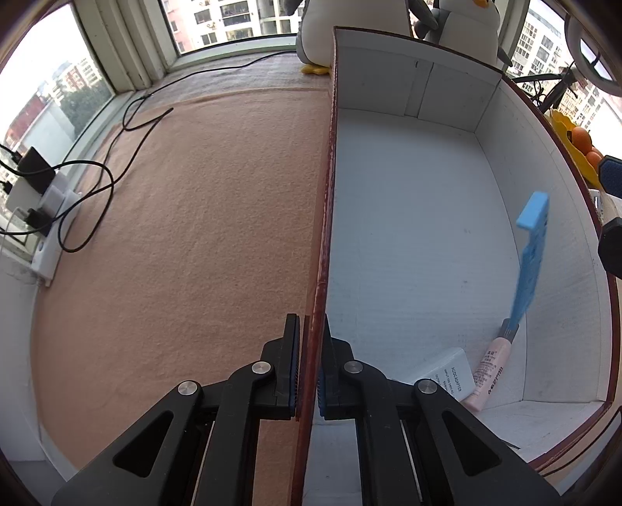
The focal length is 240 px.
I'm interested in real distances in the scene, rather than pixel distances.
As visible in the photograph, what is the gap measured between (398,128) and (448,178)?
0.255 feet

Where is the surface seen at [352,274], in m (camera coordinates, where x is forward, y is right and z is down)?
(0.162, 0.031, 0.011)

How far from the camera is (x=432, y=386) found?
0.210 ft

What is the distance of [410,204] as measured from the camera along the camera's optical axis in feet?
0.595

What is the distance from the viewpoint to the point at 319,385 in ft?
0.243

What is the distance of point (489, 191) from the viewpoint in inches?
7.33

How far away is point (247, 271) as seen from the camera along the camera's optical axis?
0.168 metres

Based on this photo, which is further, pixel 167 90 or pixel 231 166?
pixel 167 90

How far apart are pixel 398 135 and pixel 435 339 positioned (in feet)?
0.649

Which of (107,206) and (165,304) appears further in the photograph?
(107,206)

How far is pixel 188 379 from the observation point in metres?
0.139

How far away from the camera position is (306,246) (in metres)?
0.173

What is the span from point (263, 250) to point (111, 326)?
15.6 centimetres

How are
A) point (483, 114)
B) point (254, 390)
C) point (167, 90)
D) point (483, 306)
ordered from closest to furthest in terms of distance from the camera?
point (254, 390), point (483, 306), point (483, 114), point (167, 90)

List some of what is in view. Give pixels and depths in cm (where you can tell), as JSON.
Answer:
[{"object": "blue stand", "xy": [530, 253]}, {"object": "pink tube", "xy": [491, 366], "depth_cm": 11.4}, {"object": "white adapter box", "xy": [451, 373], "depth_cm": 11.2}, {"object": "power strip", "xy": [48, 253]}]

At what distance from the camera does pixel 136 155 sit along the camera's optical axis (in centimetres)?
23.1

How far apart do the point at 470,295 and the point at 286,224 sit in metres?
0.154

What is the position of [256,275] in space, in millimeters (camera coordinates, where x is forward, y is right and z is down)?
(166, -36, 12)
